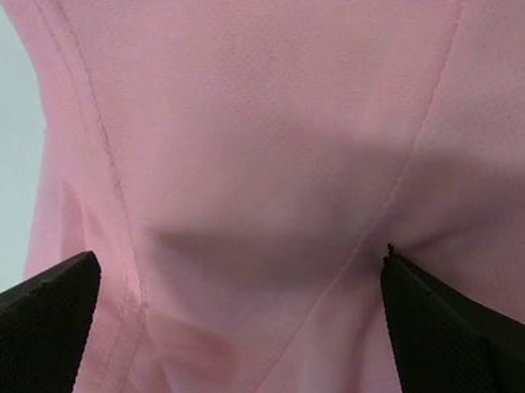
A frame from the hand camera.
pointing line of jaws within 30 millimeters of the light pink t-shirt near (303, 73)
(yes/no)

no

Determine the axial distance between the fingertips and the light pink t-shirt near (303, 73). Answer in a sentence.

Only counting the approach direction, the light pink t-shirt near (303, 73) is forward of the fingertip plane by 3.3 centimeters.

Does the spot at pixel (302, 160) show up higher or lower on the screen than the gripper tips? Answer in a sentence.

In the picture, the spot at pixel (302, 160) appears higher than the gripper tips.

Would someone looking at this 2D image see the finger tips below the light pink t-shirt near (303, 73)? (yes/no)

Yes.

